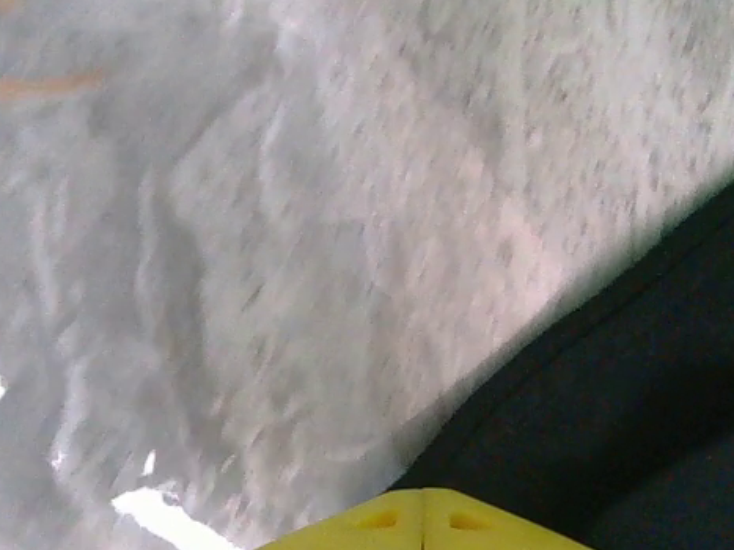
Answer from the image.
> I'd like the distance from the camera to the point at <156, 164>. Round it. Spell it out.
three inches
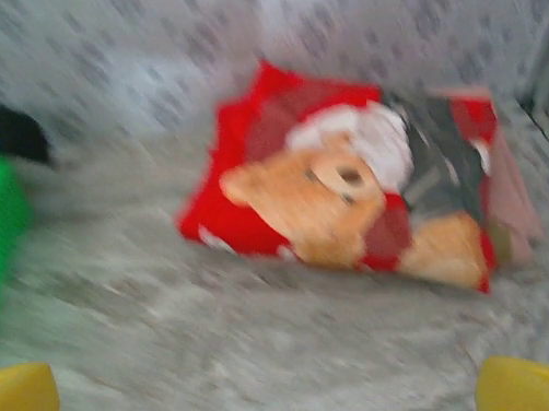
> I'd like the distance from the camera to the point at <387, 149>. Round it. Spell it out.
fourteen inches
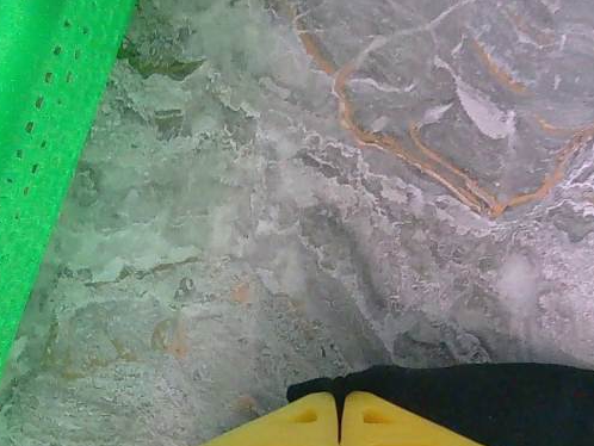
> I'd like the distance from the camera to the point at <426, 304>. Round it. Spell it out.
seven inches
